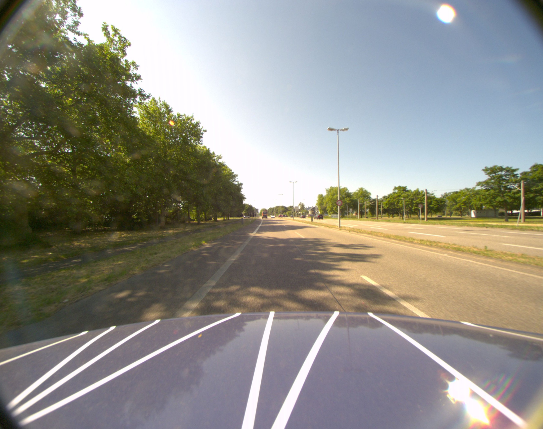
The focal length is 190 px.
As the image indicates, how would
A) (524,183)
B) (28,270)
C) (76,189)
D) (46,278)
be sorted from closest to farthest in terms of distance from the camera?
(46,278) < (28,270) < (76,189) < (524,183)

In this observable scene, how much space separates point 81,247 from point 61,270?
6610 mm

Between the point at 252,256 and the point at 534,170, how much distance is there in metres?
66.0

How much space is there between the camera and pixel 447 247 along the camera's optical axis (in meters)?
8.69

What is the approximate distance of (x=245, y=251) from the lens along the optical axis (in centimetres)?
880

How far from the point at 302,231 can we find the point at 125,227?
76.2ft

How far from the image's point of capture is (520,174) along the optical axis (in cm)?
4219

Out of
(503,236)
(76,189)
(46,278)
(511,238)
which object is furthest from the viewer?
(503,236)

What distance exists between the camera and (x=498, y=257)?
6400 millimetres

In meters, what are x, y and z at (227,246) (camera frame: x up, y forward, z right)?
(-1.65, 10.49, -2.49)

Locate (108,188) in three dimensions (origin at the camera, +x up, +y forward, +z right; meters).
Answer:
(1.73, 11.90, -10.25)

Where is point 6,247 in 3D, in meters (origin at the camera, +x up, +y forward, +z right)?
(-2.06, 12.52, -17.48)

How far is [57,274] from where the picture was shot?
6.34 meters

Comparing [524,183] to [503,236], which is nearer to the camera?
[503,236]

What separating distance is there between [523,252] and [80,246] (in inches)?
939

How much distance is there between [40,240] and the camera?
12.0 m

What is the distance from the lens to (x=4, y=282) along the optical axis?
614 cm

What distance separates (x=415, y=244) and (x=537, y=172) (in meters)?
56.1

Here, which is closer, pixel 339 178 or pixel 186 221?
pixel 339 178

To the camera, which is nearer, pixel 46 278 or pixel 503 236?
pixel 46 278

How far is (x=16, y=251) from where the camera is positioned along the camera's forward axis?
10.8m

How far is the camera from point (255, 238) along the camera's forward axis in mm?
13461

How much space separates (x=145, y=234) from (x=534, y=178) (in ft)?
228
